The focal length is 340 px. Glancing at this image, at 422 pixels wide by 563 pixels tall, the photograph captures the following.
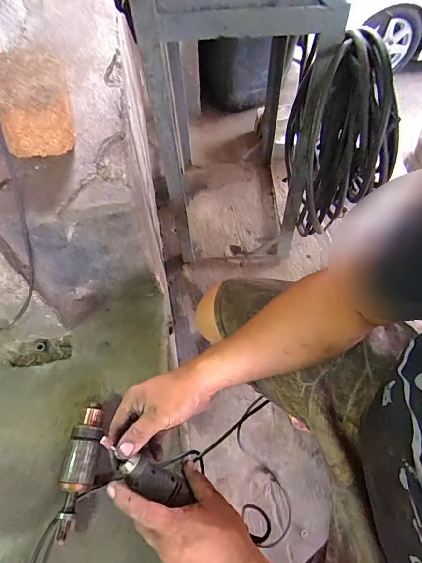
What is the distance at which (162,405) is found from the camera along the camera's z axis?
0.424 meters

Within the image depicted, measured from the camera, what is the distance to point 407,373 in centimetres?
35.3

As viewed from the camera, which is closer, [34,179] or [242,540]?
[242,540]

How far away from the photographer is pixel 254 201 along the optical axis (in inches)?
48.42

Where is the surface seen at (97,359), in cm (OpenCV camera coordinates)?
(-21.6, 14.8, 66.0)

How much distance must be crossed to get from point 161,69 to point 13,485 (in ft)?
2.367

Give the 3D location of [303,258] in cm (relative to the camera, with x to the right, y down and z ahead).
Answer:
(29.6, -7.4, 109.4)

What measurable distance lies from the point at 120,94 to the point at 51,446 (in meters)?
0.631

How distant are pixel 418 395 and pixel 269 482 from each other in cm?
54.7

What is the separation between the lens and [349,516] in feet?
1.366

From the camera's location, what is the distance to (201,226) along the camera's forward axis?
1.115 metres

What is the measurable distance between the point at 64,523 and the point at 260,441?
17.88 inches

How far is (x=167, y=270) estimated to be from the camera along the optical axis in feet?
3.379

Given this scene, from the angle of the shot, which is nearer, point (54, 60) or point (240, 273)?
point (54, 60)

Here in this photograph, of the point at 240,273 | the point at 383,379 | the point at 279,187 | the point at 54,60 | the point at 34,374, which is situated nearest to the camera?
the point at 383,379

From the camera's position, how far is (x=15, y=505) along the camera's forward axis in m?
0.545

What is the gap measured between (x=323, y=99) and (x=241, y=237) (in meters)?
0.604

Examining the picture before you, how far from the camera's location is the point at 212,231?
3.714 ft

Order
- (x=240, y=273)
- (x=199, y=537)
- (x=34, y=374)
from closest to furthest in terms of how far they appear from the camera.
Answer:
(x=199, y=537), (x=34, y=374), (x=240, y=273)

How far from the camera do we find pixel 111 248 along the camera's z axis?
56.1cm

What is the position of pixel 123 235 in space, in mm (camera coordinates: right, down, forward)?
(-136, -72, 538)

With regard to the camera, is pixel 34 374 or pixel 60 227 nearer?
pixel 60 227

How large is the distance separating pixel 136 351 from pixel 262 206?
759 mm
